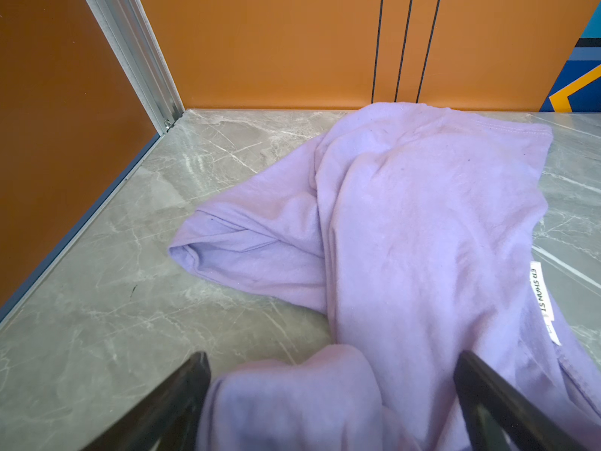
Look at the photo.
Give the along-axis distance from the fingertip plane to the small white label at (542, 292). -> The approach-axis offset between the TCP and the small white label at (542, 292) is 80mm.
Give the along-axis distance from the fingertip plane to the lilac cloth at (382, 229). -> The approach-axis offset between the TCP and the lilac cloth at (382, 229) is 107mm.
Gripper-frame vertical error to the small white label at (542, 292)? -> In the end effector's frame, the vertical correction needed to align with the small white label at (542, 292) is 38mm down.
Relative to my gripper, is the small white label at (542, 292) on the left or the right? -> The lateral correction needed for the small white label at (542, 292) is to the right.
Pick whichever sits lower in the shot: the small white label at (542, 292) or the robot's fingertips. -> In the shot, the robot's fingertips appear lower than the small white label at (542, 292).
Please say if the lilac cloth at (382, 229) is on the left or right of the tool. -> Relative to my fingers, the lilac cloth at (382, 229) is on my right.
